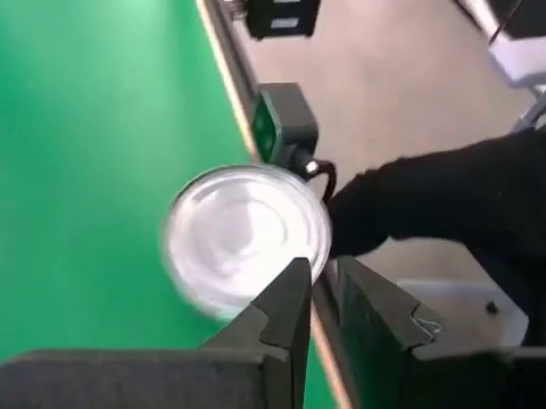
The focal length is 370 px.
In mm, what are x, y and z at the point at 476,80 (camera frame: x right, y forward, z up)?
(926, 1630, 568)

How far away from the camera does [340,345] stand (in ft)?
0.640

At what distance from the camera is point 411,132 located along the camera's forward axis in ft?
4.577

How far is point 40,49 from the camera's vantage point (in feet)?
0.973

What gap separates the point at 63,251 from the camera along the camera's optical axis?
209 mm

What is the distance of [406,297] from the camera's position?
0.076m

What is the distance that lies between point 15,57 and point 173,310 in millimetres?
239

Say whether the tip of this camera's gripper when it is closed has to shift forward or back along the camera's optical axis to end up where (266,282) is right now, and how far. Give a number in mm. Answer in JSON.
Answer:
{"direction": "forward", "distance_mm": 53}

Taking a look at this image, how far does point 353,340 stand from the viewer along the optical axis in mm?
86

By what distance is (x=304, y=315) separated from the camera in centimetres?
7.6

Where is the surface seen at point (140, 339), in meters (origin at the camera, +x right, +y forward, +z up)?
(-0.067, 0.188, -0.068)

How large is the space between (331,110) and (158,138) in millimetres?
1216

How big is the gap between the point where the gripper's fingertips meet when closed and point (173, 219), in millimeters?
91

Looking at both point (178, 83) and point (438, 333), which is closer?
point (438, 333)

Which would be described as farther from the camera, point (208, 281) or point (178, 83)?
point (178, 83)

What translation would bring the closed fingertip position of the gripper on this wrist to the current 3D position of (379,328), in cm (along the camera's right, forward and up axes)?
(0.5, -3.9, -0.4)

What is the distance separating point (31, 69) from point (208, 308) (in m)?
0.242

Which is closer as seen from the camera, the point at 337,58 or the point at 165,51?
the point at 165,51

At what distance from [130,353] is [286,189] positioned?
0.493 feet

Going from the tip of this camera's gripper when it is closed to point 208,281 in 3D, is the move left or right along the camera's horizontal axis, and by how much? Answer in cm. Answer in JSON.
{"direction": "left", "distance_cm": 4.4}

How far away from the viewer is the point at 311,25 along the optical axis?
63.3 cm

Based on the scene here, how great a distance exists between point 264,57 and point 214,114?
4.421 ft

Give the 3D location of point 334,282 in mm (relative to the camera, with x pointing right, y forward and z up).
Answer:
(37, 215, -46)

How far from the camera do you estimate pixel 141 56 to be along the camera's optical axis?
30.7 centimetres

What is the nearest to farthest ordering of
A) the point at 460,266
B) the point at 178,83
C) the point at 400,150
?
the point at 178,83
the point at 460,266
the point at 400,150

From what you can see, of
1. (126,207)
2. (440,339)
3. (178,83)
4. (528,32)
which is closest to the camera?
(440,339)
